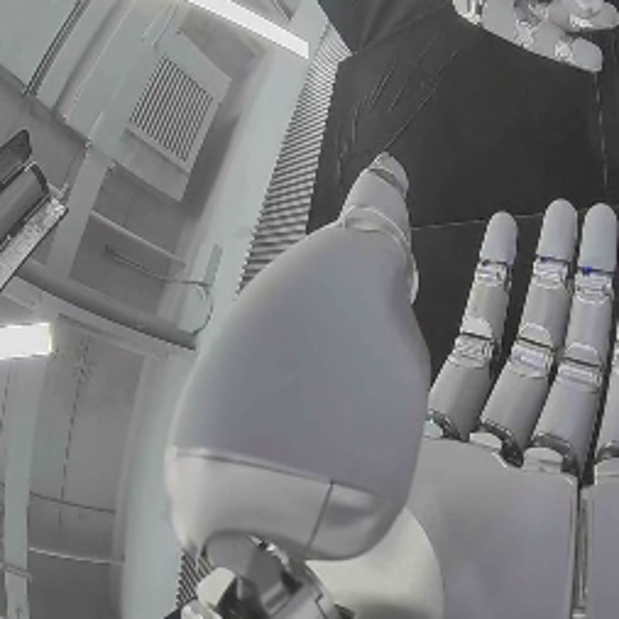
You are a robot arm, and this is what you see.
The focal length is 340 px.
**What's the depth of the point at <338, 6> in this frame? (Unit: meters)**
The camera is 1.283 meters from the point at <338, 6>.

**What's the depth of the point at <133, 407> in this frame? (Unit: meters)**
The camera is 2.641 meters from the point at <133, 407>.

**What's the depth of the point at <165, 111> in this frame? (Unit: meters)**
The camera is 2.226 meters from the point at <165, 111>.

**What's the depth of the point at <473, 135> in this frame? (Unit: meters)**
The camera is 0.805 meters from the point at <473, 135>.

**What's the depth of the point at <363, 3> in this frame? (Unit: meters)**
The camera is 1.213 meters from the point at <363, 3>.

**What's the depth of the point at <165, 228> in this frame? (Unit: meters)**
The camera is 2.520 meters from the point at <165, 228>.

